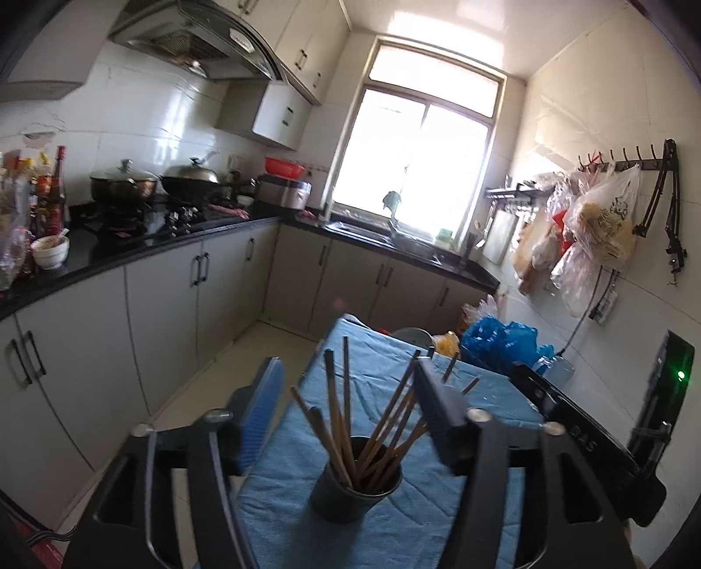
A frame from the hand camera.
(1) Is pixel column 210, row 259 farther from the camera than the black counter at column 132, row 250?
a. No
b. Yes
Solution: b. Yes
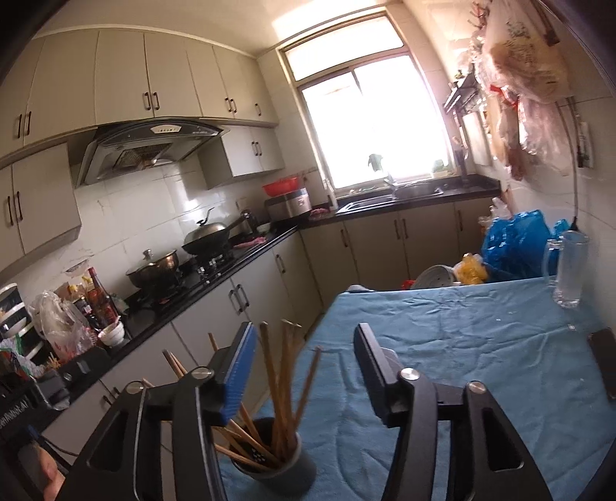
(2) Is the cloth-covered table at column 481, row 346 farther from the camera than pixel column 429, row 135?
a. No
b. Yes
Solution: a. No
